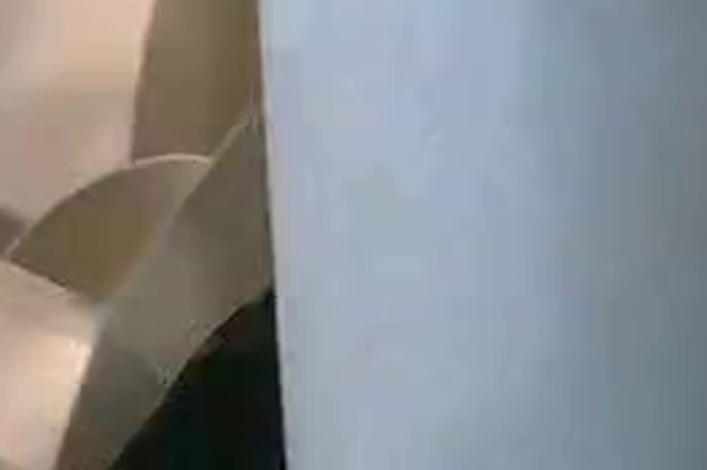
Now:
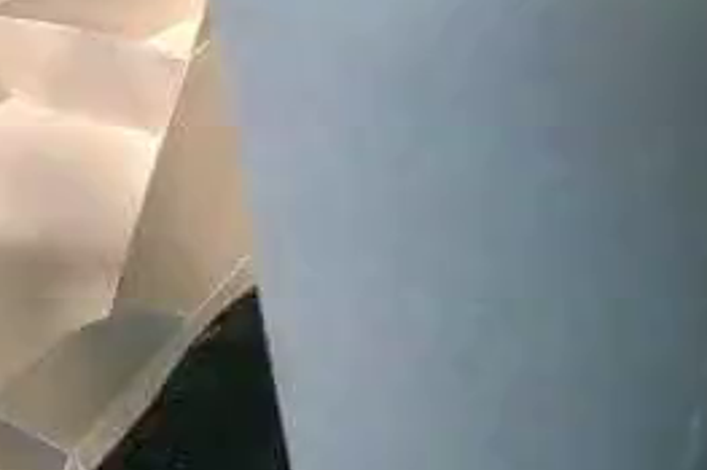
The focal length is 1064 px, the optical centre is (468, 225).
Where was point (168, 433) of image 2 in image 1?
on the gripper
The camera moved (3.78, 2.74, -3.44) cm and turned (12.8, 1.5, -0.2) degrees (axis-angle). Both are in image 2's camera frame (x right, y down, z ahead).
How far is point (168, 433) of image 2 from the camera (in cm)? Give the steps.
Same point in image 1: it moves with the camera, so can't triangulate
Depth ≈ 7.5 cm
